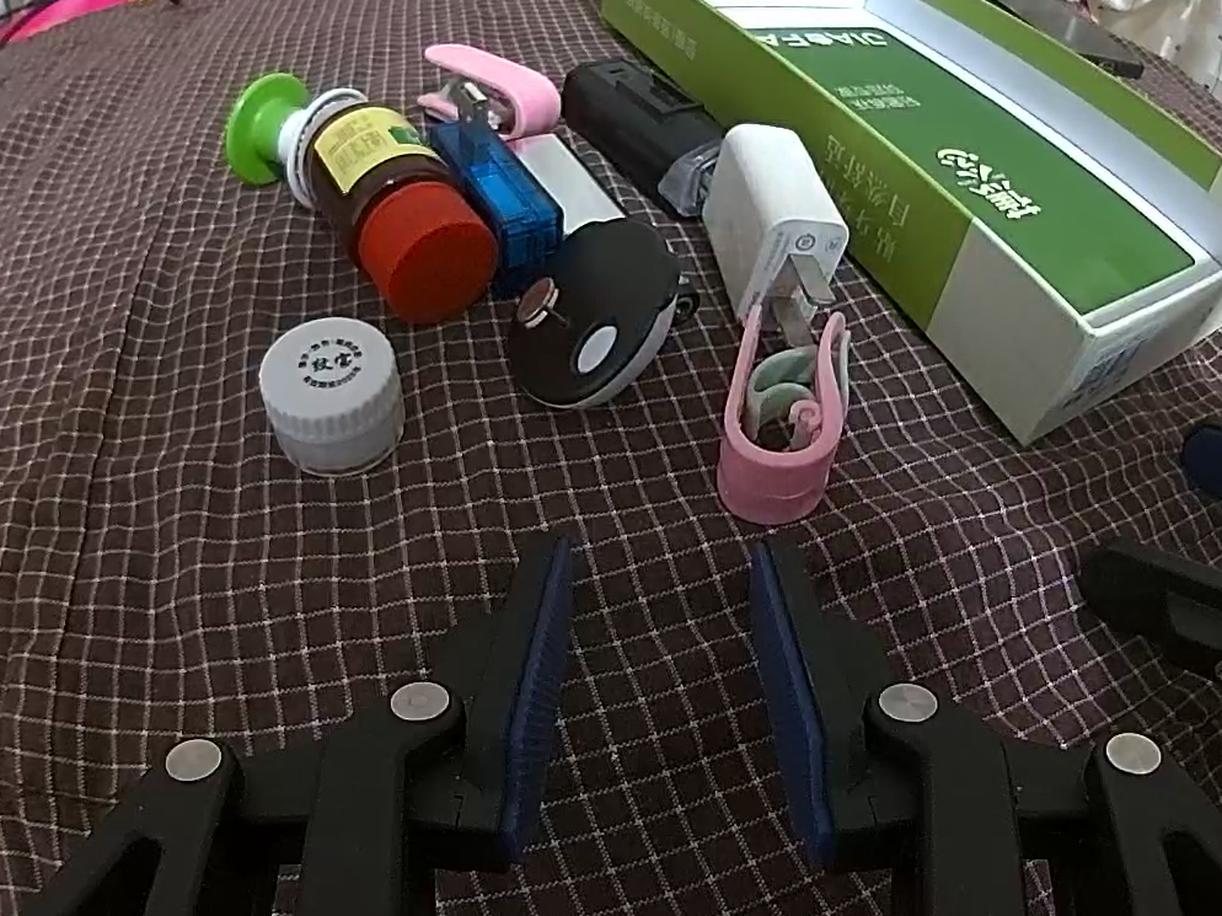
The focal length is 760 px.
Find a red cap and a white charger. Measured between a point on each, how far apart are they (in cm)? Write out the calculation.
Red cap: at (427, 252), depth ≈ 15.1 cm
White charger: at (776, 230), depth ≈ 15.5 cm
Gap in the image plane ≈ 7.3 cm
Depth gap = 15.5 - 15.1 = 0.4 cm
Straight-line distance = √(gap in the image plane² + depth gap²) = √(7.3² + 0.4²) = 7.3 cm
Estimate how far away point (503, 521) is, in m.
0.13
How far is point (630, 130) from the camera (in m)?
0.20
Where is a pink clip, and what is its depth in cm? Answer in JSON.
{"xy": [530, 96], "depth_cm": 20.7}
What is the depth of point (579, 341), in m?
0.14
